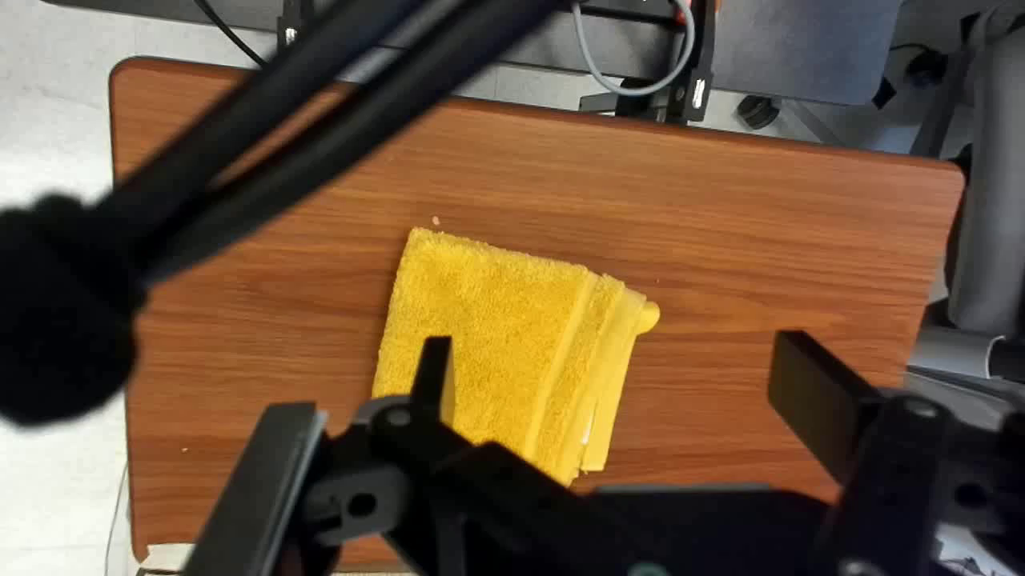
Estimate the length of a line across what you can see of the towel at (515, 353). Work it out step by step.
Real span ≈ 18.0 cm
Edge pixels: (389, 306), (621, 392)
Apparent span = √((621 − 389)² + (392 − 306)²) = 247 px
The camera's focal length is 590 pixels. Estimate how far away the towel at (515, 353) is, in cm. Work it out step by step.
Distance = focal length × real span / apparent span = 590 × 18.0 / 247 = 43.0 cm
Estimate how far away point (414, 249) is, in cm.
38.4
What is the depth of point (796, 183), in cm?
43.6
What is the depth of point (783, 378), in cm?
15.5
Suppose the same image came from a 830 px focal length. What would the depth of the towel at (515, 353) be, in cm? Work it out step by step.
Distance = focal length × real span / apparent span = 830 × 18.0 / 247 = 60.5 cm
